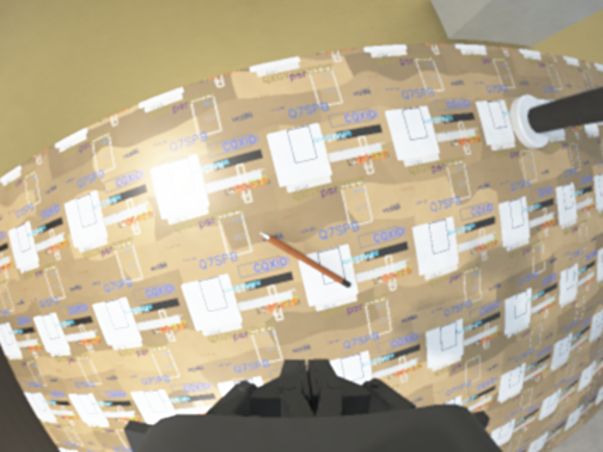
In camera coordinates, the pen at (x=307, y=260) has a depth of 37 cm.
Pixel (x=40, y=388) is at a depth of 36 cm.
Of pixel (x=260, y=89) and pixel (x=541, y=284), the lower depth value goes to pixel (x=260, y=89).
